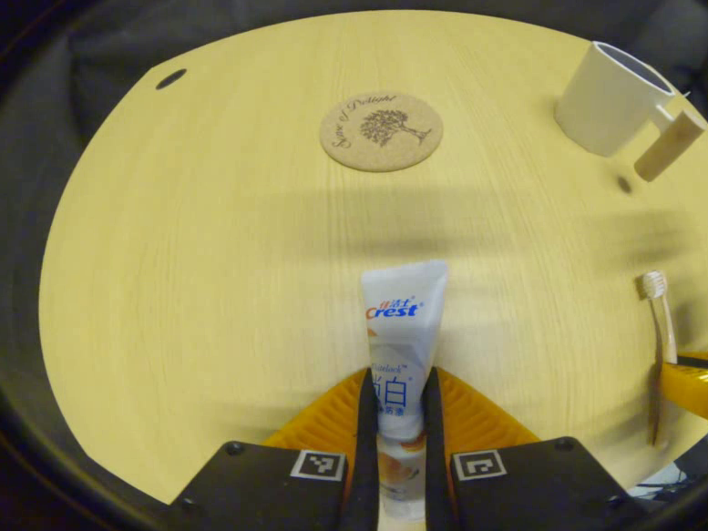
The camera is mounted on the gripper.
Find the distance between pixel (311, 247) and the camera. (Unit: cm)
18.3 cm
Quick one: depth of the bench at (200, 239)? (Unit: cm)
19.7 cm
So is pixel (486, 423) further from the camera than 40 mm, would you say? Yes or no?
Yes
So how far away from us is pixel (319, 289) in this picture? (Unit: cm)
17.4 cm
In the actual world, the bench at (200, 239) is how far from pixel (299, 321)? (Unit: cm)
10.4 cm
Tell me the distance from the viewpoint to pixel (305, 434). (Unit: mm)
88 mm
